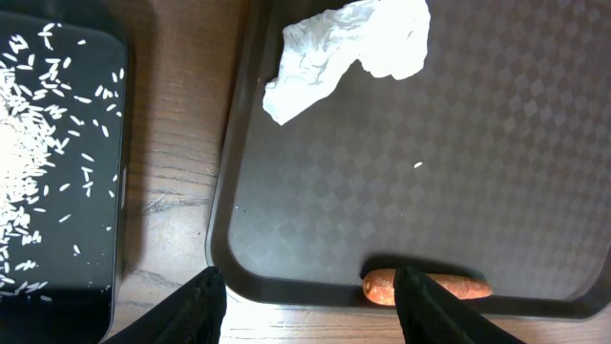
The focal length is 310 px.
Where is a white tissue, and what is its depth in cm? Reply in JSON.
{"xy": [374, 32], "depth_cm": 17.8}
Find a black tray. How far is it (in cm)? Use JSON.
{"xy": [329, 211], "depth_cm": 23.1}
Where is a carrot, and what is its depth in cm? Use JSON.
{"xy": [468, 288], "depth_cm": 25.9}
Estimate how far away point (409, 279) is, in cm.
8.3
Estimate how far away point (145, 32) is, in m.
0.182
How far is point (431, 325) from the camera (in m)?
0.069
